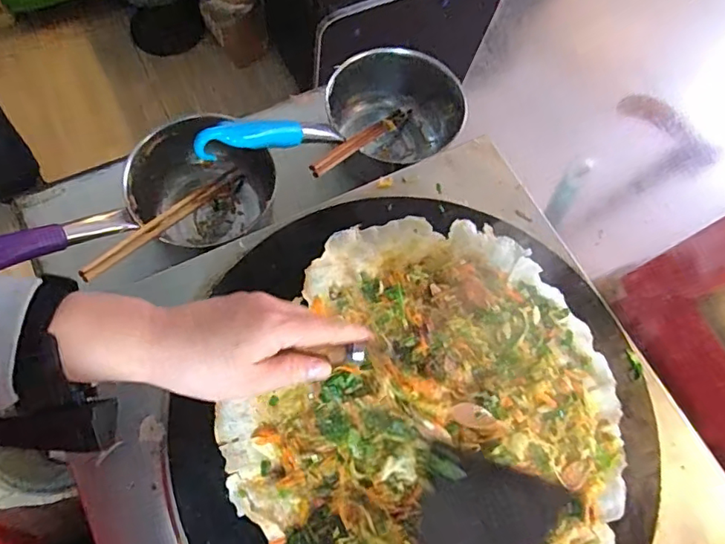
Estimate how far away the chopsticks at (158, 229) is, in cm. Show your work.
Edges: (81, 278), (239, 171)
Actual span ≈ 20.5 cm
Span in the image = sqrt((239 - 81)^2 + (278 - 171)^2) = 191 px
Focal length ≈ 540 px
Distance = focal length * actual span / span in the image = 540 * 20.5 / 191 = 58.0 cm
